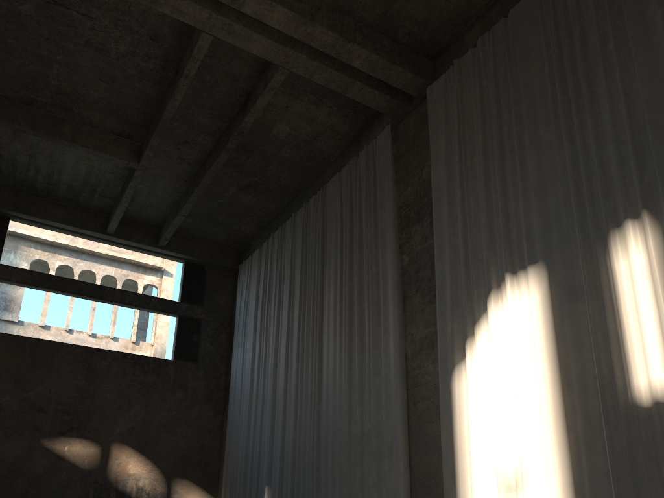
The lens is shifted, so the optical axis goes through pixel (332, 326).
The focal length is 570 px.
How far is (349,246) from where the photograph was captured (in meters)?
11.6

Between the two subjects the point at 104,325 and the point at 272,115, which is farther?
the point at 104,325

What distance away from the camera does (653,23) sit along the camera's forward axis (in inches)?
257

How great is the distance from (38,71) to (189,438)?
9.50 meters

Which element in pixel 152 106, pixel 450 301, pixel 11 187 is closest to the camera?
pixel 450 301

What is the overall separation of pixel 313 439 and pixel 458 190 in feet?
18.2

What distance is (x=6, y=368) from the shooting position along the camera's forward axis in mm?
13914

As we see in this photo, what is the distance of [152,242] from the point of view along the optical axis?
54.1 ft

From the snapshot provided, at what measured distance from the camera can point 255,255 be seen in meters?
16.3

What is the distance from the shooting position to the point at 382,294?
33.5 ft

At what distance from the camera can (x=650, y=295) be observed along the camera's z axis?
5.95 m

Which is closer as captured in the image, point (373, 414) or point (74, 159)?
point (373, 414)

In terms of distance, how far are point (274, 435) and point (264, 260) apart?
4.97 m

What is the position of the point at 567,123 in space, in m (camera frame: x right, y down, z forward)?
(3.01, -2.59, 7.28)

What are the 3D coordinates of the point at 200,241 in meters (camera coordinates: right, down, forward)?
(-4.01, -2.57, 17.30)

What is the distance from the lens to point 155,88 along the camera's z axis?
446 inches

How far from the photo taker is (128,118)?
1219cm

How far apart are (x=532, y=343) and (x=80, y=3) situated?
906cm

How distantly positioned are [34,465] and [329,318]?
8096mm

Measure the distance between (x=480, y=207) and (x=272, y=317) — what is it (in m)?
7.18

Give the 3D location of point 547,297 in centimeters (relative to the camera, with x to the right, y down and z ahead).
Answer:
(266, -35, 703)

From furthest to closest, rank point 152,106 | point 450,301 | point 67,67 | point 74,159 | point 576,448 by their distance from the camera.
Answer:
point 74,159 → point 152,106 → point 67,67 → point 450,301 → point 576,448
